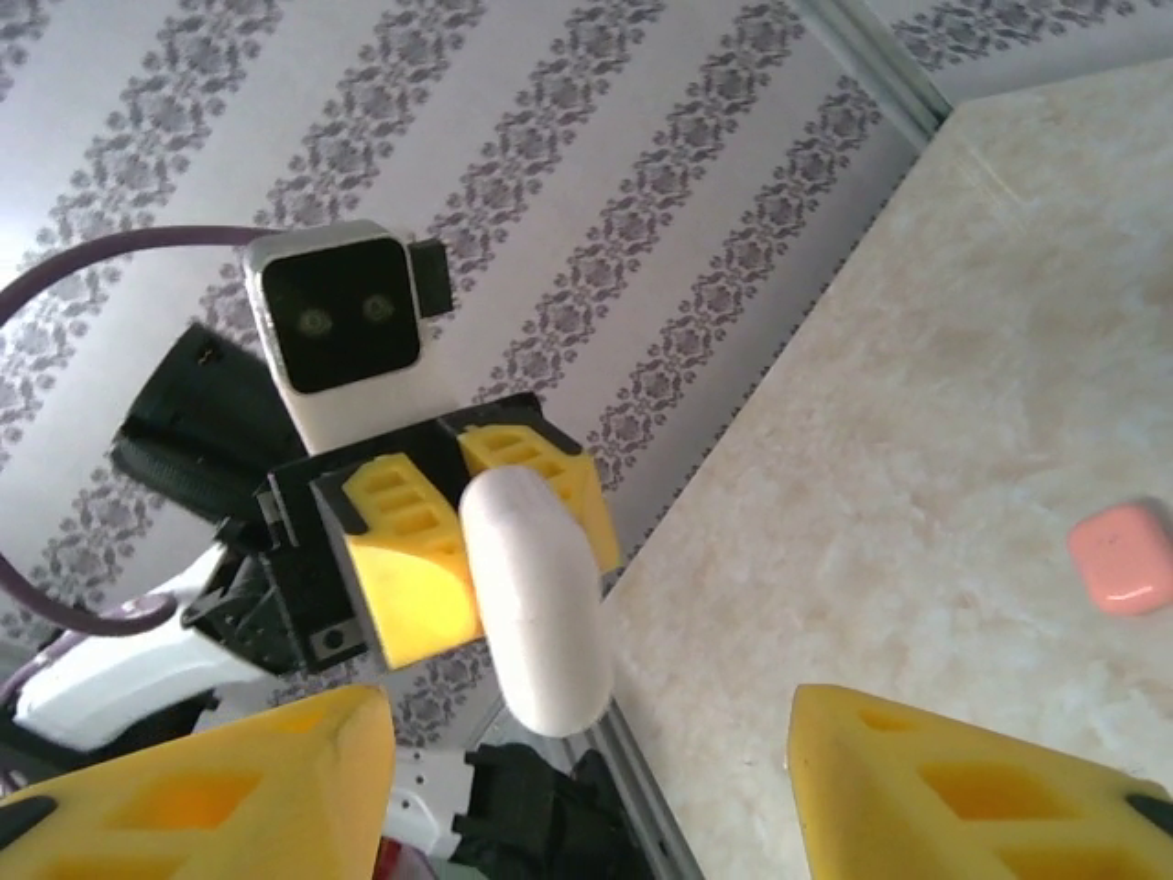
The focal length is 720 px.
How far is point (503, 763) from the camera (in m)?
0.547
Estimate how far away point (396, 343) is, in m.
0.216
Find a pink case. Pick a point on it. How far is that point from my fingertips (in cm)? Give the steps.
Where the fingertips would meet: at (591, 720), depth ~ 9.3 cm
Pink case: at (1120, 558), depth ~ 37.7 cm
Ahead = object depth - fingertip depth = 37.7 - 9.3 = 28.4 cm
Right of the fingertips ~ 28.1 cm
Down from the fingertips ~ 2.3 cm
Total distance = sqrt(ahead**2 + right**2 + down**2) = sqrt(28.4**2 + 28.1**2 + 2.3**2) = 40.0 cm
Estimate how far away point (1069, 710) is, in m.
0.376
